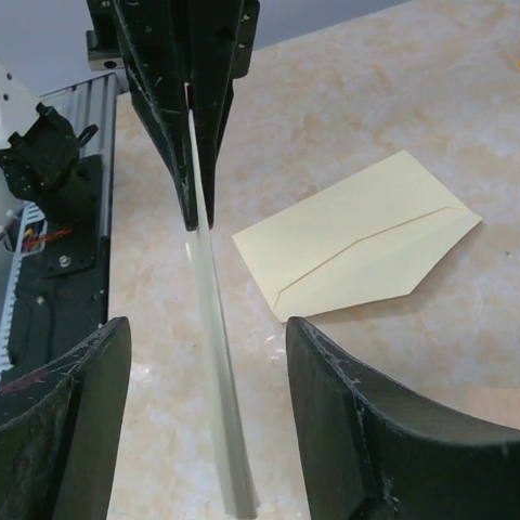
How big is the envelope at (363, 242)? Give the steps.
Real size ≈ 21.9 cm
Opposite edges: (262, 293), (455, 197)
Apparent size = √((455 - 262)² + (293 - 197)²) = 216 px
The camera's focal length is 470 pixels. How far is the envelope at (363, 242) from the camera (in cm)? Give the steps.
Distance from the camera = focal length · real size / apparent size = 470 · 21.9 / 216 = 47.7 cm
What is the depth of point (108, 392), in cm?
11.6
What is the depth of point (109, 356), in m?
0.116
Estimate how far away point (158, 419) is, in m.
0.428
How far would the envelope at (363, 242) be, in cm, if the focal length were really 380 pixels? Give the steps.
Distance from the camera = focal length · real size / apparent size = 380 · 21.9 / 216 = 38.5 cm
